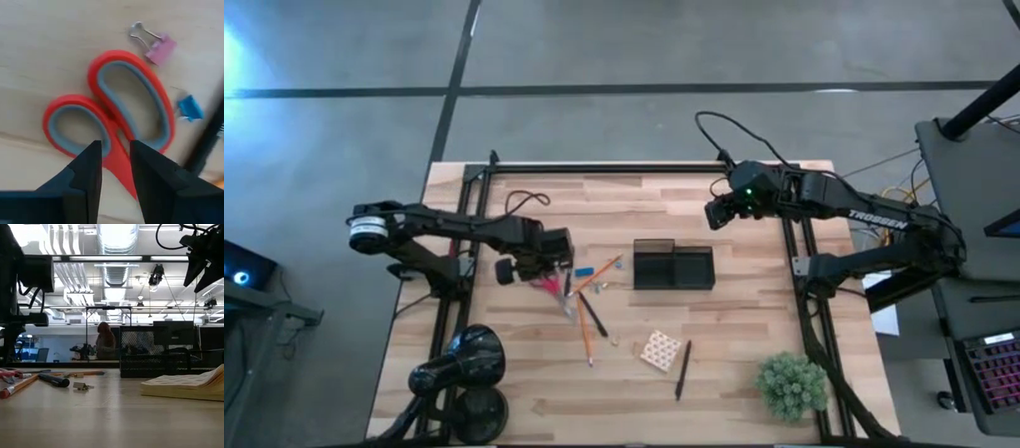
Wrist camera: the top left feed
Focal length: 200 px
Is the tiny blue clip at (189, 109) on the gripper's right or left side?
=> I'd say right.
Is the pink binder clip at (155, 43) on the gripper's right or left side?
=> I'd say right.
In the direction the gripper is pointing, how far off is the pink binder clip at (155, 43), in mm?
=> Approx. 25 millimetres.
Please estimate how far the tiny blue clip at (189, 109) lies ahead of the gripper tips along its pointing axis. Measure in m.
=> Roughly 0.025 metres.
